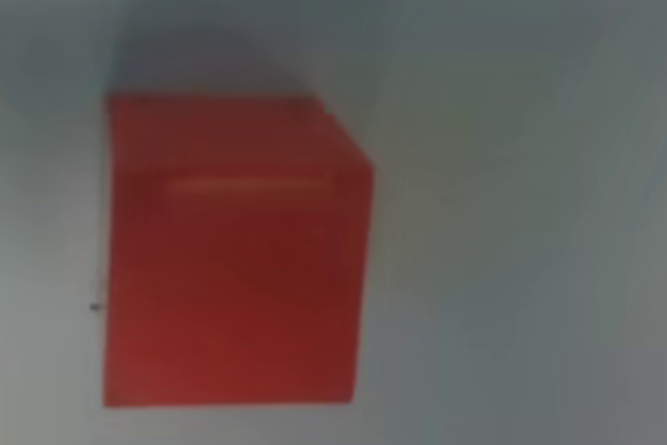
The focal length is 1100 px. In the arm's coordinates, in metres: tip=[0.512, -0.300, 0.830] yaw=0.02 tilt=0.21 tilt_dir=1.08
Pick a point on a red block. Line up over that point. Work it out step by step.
Red block: pixel (240, 193)
Going straight down, the gripper lands at: (196, 220)
Error right in the image ~ 0.007 m
Error up in the image ~ 0.004 m
Image right, in the arm's axes = (cos(yaw), sin(yaw)) = (cos(0.02), sin(0.02)) = (1.000, 0.020)
Image up, in the arm's axes = (-sin(yaw), cos(yaw)) = (-0.020, 1.000)
Move = error right * image right + error up * image up = 0.007 * (1.000, 0.020) + 0.004 * (-0.020, 1.000) = (0.007, 0.004) m
New position = tip + move = (0.512, -0.300) + (0.007, 0.004) = (0.519, -0.296) m
Distance to move = sqrt(0.007**2 + 0.004**2) = 0.008 m
Lined up before the move (within 0.02 m)? 0.008 < 0.02, so yes
